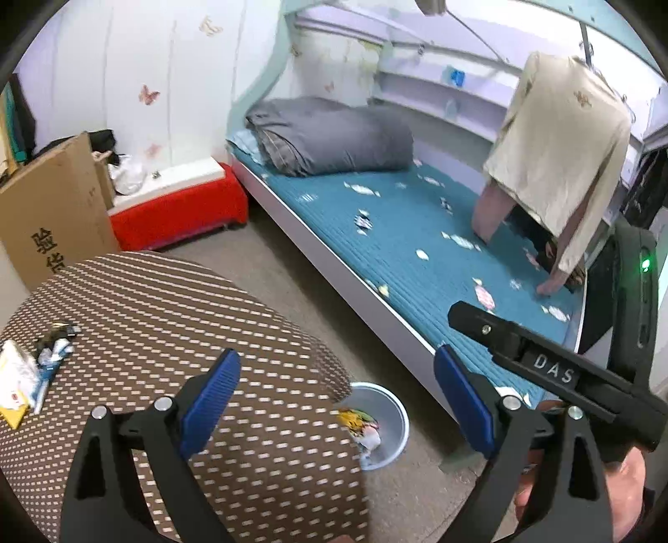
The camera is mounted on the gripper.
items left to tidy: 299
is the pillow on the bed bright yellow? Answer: no, it's grey
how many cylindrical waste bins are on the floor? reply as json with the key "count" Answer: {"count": 1}
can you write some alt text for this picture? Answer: a bedroom with a blue-covered bed, a brown patterned round surface and a black gripper in the foreground.
So how far away from us is the brown dotted bench seen at x=167, y=334 in this picture? Answer: 0.215 m
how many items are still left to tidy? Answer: 299 items
